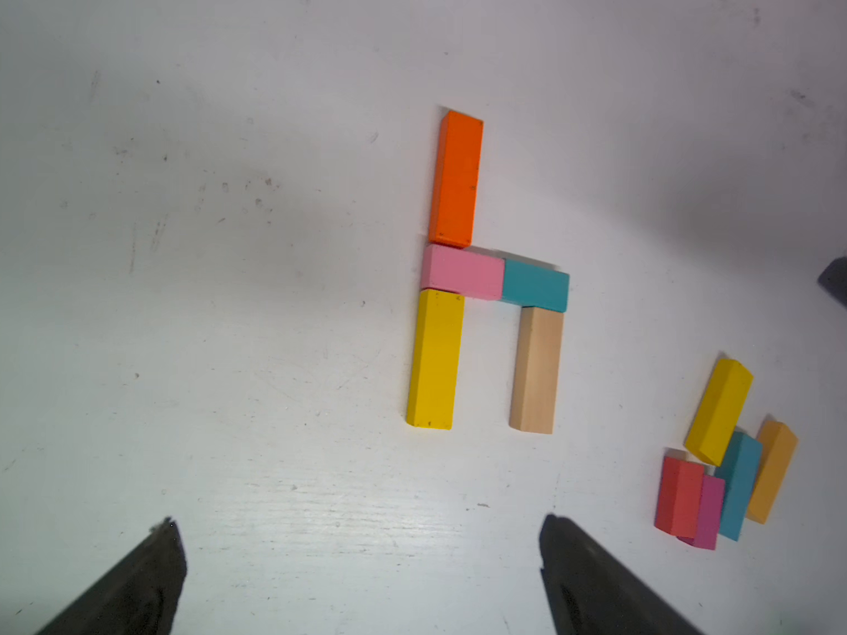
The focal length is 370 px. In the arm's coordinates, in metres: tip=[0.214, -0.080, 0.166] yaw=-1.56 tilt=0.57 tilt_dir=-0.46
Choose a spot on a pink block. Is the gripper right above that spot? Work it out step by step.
Pink block: pixel (461, 272)
Spot straight below the gripper: (303, 417)
Error right in the image ≈ 0.108 m
Error up in the image ≈ 0.092 m
Image right, in the arm's axes = (cos(yaw), sin(yaw)) = (cos(-1.56), sin(-1.56)) = (0.011, -1.000)
Image up, in the arm's axes = (-sin(yaw), cos(yaw)) = (1.000, 0.011)
Move = error right × image right + error up × image up = 0.108 × (0.011, -1.000) + 0.092 × (1.000, 0.011) = (0.093, -0.107) m
Goal = tip + move = (0.214, -0.080) + (0.093, -0.107) = (0.307, -0.187) m
Length of the move = √(0.093² + (-0.107)²) = 0.142 m
Lined up (within 0.02 m)? 0.142 ≥ 0.02, so no
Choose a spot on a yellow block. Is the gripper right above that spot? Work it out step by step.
Yellow block: pixel (439, 330)
Spot straight below the gripper: (303, 417)
Error right in the image ≈ 0.091 m
Error up in the image ≈ 0.054 m
Image right, in the arm's axes = (cos(yaw), sin(yaw)) = (cos(-1.56), sin(-1.56)) = (0.011, -1.000)
Image up, in the arm's axes = (-sin(yaw), cos(yaw)) = (1.000, 0.011)
Move = error right × image right + error up × image up = 0.091 × (0.011, -1.000) + 0.054 × (1.000, 0.011) = (0.055, -0.090) m
Goal = tip + move = (0.214, -0.080) + (0.055, -0.090) = (0.269, -0.170) m
Length of the move = √(0.055² + (-0.090)²) = 0.105 m
Lined up (within 0.02 m)? 0.105 ≥ 0.02, so no
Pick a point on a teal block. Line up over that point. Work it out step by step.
Teal block: pixel (535, 286)
Spot straight below the gripper: (303, 417)
Error right in the image ≈ 0.170 m
Error up in the image ≈ 0.084 m
Image right, in the arm's axes = (cos(yaw), sin(yaw)) = (cos(-1.56), sin(-1.56)) = (0.011, -1.000)
Image up, in the arm's axes = (-sin(yaw), cos(yaw)) = (1.000, 0.011)
Move = error right × image right + error up × image up = 0.170 × (0.011, -1.000) + 0.084 × (1.000, 0.011) = (0.086, -0.169) m
Goal = tip + move = (0.214, -0.080) + (0.086, -0.169) = (0.300, -0.249) m
Length of the move = √(0.086² + (-0.169)²) = 0.190 m
Already lined up (within 0.02 m)? 0.190 ≥ 0.02, so no
